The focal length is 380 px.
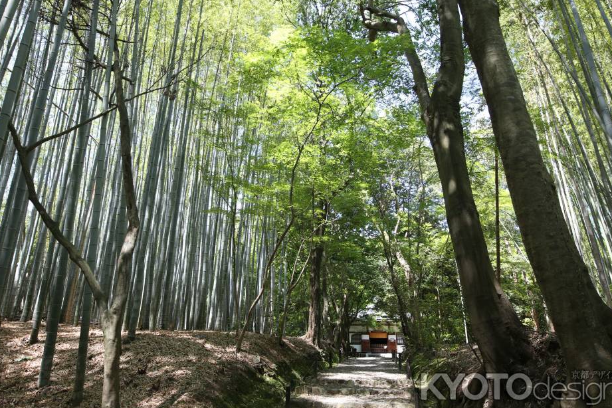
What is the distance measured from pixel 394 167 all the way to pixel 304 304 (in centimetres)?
705

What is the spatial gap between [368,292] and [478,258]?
1386cm

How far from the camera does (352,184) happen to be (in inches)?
322

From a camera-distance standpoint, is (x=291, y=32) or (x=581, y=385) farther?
(x=291, y=32)

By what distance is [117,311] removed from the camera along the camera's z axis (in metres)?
2.59

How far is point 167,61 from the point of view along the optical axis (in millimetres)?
7389

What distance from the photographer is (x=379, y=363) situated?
12.8 meters

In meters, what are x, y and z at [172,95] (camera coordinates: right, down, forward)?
(-1.65, -1.34, 4.63)

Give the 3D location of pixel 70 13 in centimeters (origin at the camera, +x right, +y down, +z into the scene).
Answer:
(-226, -183, 359)

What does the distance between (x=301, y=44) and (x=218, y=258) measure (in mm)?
5370

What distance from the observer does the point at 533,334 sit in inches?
113

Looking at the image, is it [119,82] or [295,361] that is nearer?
[119,82]

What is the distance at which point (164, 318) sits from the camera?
6217 mm

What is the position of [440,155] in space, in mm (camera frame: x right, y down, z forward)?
(1084, -394, 3036)

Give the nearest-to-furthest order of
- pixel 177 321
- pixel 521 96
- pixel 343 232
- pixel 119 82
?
pixel 521 96
pixel 119 82
pixel 177 321
pixel 343 232

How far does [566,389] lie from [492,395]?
77 centimetres

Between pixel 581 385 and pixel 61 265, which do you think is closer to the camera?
pixel 581 385

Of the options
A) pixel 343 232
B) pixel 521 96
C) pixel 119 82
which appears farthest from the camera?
pixel 343 232

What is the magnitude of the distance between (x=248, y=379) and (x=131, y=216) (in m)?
3.06

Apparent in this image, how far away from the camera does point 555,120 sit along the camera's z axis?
5.51 meters

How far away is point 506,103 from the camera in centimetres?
244

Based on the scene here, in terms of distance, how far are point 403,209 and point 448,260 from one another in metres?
2.15

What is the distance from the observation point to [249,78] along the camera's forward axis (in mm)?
5640
